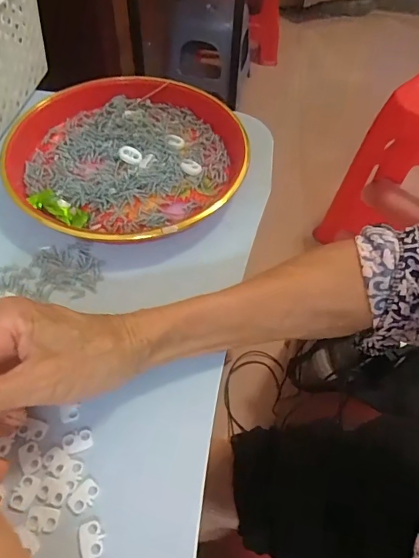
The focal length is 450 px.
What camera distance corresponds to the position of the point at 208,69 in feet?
7.156

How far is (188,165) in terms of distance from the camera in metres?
0.429

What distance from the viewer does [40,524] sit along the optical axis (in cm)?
26.1

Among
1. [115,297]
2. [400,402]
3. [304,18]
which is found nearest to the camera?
[115,297]

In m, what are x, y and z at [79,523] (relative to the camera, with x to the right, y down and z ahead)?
(-0.073, 0.138, 0.261)

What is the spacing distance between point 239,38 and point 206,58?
0.620 feet

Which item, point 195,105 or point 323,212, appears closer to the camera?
point 195,105

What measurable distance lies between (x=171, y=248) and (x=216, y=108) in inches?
6.91

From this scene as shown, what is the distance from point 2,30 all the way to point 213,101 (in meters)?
0.209

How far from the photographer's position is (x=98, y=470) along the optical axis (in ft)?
0.916

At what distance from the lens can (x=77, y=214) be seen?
388 millimetres

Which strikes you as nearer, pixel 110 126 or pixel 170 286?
pixel 170 286

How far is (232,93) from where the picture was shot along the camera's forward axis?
7.449 ft

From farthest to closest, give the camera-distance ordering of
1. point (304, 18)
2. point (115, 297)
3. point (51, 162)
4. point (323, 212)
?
1. point (304, 18)
2. point (323, 212)
3. point (51, 162)
4. point (115, 297)

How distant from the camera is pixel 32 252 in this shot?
37.7 cm

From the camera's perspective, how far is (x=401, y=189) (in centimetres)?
151.0

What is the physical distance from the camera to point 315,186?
155.1 centimetres

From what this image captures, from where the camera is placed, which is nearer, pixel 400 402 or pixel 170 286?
pixel 170 286

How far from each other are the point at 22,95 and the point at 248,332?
369mm

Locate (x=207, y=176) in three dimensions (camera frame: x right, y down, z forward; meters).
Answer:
(-0.002, -0.099, 0.427)

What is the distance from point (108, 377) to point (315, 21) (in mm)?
2717

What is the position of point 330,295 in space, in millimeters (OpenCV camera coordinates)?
(85, 11, 313)

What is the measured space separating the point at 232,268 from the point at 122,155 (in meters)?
0.160
